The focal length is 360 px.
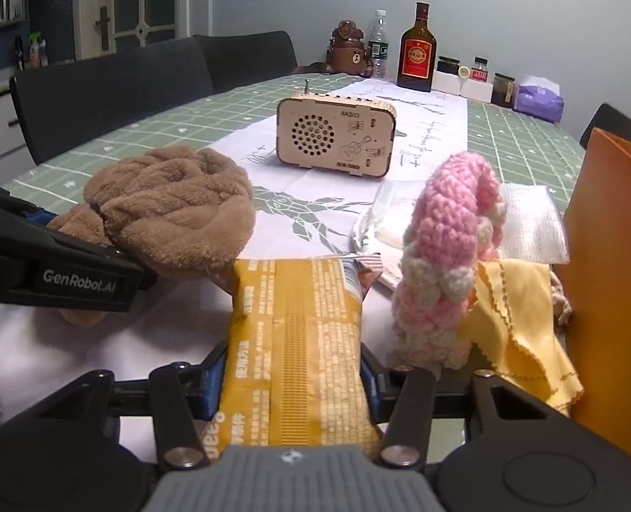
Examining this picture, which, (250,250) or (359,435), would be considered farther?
(250,250)

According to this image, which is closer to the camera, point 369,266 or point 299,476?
point 299,476

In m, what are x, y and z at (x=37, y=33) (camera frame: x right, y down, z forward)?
(-1.617, -1.347, 1.419)

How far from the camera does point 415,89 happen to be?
35.84 inches

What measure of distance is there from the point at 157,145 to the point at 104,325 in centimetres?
30.5

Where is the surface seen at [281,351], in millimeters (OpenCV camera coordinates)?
(-10, 30, 113)

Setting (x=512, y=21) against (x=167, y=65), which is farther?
(x=512, y=21)

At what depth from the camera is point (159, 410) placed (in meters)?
0.07

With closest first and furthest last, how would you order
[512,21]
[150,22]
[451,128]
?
1. [451,128]
2. [512,21]
3. [150,22]

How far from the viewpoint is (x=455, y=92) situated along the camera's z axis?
0.94 metres

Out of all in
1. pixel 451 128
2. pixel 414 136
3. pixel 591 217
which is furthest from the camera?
pixel 451 128

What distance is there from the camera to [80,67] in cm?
43.3

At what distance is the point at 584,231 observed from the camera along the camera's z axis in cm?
20.7

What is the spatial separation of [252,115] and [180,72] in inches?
8.80

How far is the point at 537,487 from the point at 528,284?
0.486 ft

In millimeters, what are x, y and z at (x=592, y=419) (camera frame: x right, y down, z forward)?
(131, 75, 124)

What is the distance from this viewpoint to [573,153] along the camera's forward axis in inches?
23.67

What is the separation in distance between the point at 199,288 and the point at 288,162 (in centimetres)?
20.0

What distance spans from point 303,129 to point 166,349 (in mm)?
254

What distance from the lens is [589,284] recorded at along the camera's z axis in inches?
7.05

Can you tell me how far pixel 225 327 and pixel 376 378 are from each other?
11.1cm

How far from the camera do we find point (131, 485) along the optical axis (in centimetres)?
4.4

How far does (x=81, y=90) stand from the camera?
17.33 inches
